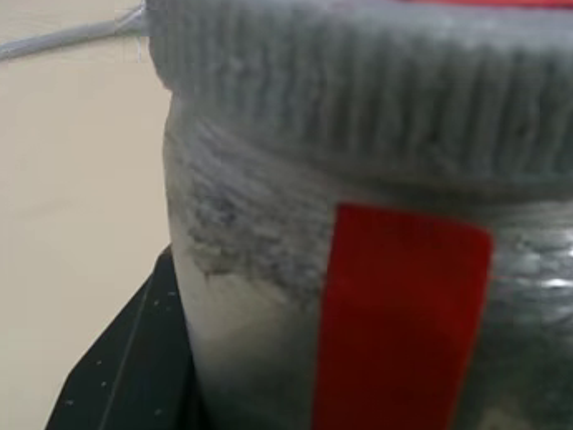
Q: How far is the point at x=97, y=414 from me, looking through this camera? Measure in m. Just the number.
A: 0.061
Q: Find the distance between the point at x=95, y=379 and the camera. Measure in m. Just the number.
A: 0.065
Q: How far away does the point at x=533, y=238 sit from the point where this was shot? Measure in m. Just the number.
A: 0.051
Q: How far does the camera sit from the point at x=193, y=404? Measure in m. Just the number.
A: 0.063
